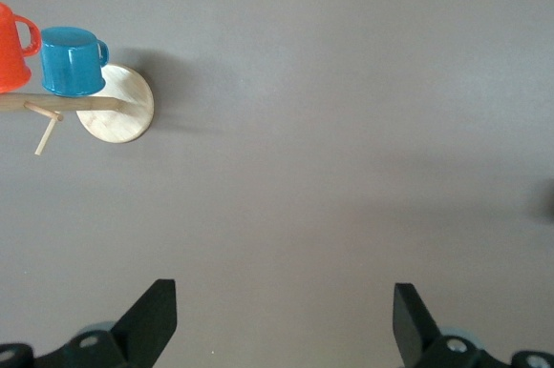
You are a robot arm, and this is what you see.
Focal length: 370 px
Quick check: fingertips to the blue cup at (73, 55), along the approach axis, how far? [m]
0.302 m
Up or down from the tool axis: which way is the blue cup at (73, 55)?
up
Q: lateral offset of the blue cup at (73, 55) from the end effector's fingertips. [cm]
left 27.9 cm
